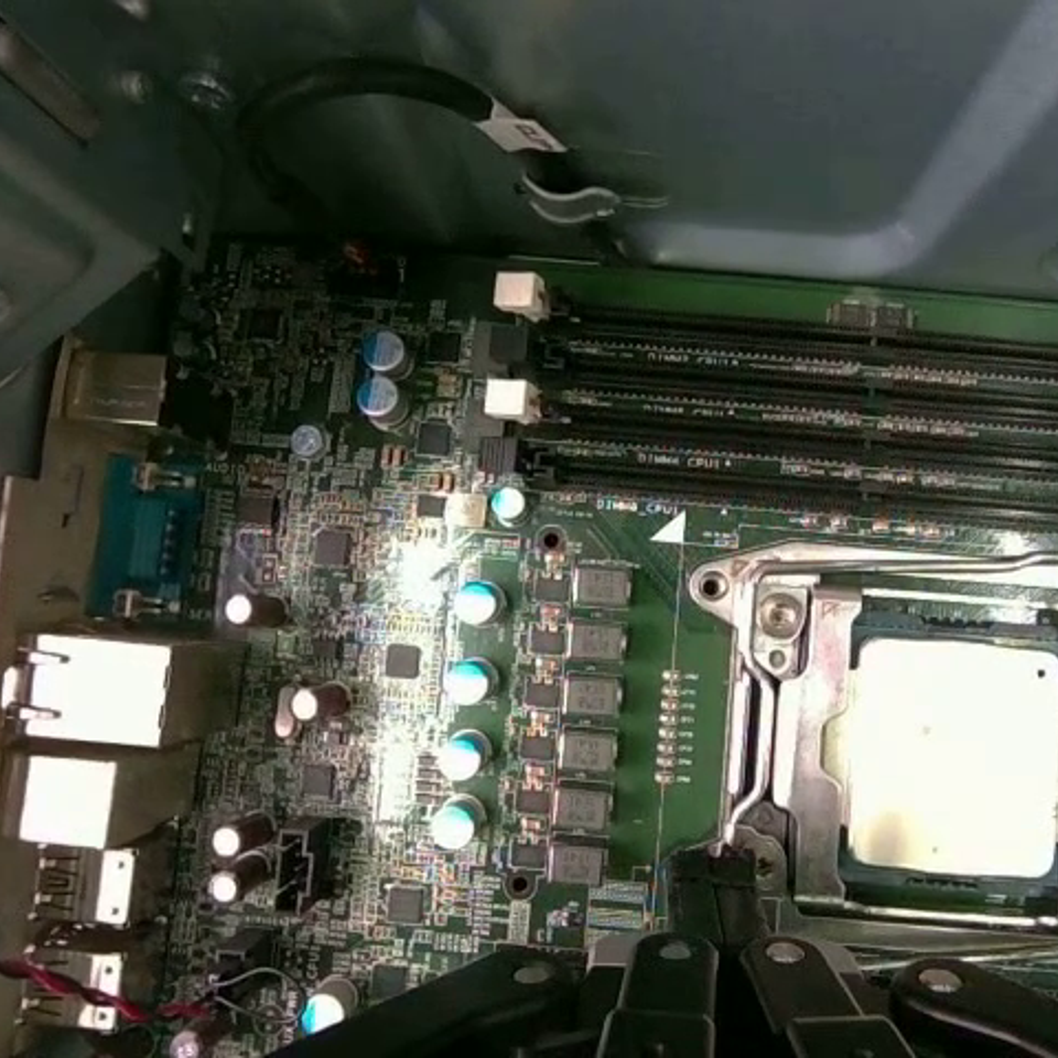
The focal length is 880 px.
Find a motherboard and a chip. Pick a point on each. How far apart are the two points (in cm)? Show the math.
Motherboard: at (463, 508), depth ≈ 17.1 cm
Chip: at (600, 585), depth ≈ 16.4 cm
Gap in the image plane ≈ 3.1 cm
Depth gap = 17.1 - 16.4 = 0.7 cm
Straight-line distance = √(gap in the image plane² + depth gap²) = √(3.1² + 0.7²) = 3.2 cm
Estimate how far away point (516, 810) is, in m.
0.168
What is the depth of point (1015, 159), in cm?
13.0
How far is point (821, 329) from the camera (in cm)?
17.2
